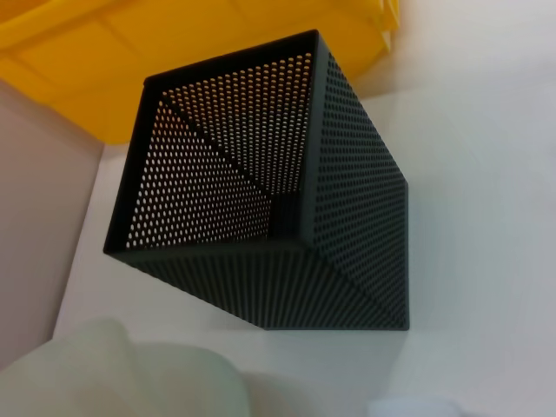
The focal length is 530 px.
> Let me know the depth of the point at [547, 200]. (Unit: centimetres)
Approx. 22.0 cm
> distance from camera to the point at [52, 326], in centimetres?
Approx. 32.5 cm
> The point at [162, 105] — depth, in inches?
Approx. 8.0 in
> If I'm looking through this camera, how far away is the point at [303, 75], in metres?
Approx. 0.185 m
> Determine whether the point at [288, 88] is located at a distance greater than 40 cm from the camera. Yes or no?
No
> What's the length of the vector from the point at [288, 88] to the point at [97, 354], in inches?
Approx. 5.7 in
